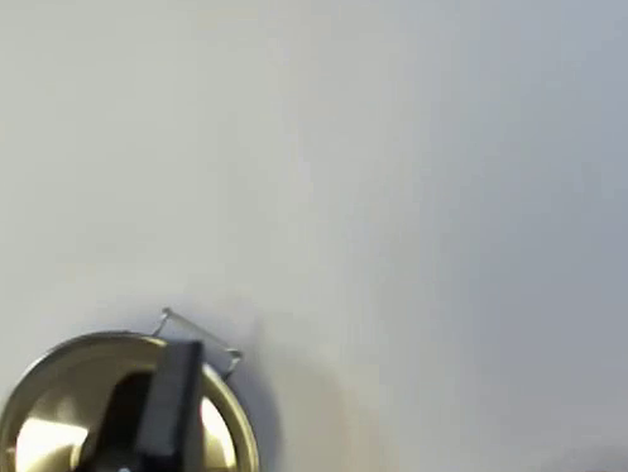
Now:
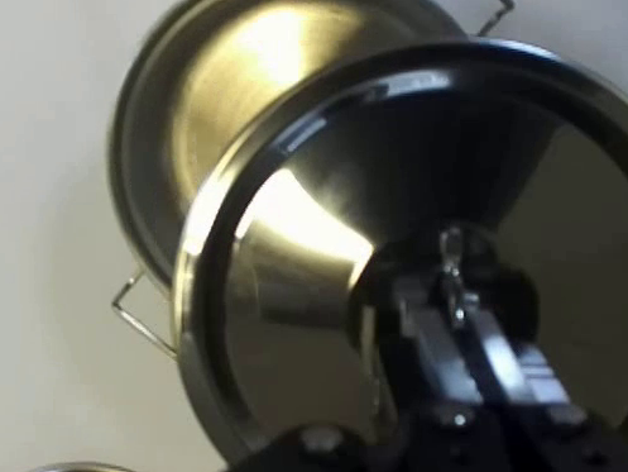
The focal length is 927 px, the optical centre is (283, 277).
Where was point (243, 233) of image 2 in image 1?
out of view
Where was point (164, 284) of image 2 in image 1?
out of view
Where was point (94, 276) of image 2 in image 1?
out of view
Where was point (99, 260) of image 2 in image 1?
out of view
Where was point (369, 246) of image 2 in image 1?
out of view
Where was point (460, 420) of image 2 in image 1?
on the gripper
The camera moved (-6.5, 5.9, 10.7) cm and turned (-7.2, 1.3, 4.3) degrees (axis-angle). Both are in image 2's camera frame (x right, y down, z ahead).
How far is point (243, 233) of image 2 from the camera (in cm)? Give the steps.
Same point in image 1: out of view, so can't triangulate
Estimated depth ≈ 18.1 cm
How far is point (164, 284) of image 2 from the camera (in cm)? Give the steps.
Same point in image 1: out of view, so can't triangulate
Estimated depth ≈ 24.4 cm
